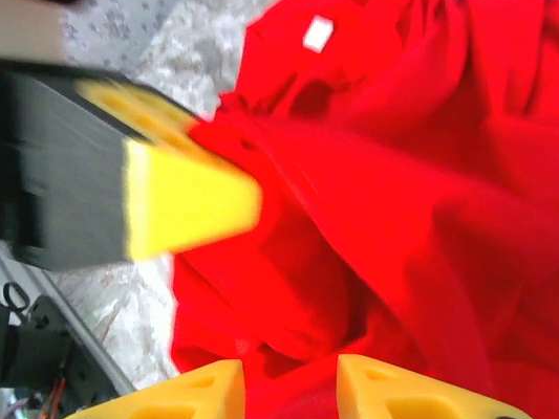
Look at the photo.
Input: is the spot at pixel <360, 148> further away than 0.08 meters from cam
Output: Yes
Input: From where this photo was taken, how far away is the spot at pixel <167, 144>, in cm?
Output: 11.5
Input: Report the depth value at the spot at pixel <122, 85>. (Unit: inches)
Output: 5.5
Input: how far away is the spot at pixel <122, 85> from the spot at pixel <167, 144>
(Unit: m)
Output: 0.042
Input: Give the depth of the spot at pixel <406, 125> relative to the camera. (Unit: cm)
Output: 29.7
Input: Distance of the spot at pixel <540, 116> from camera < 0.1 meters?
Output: No
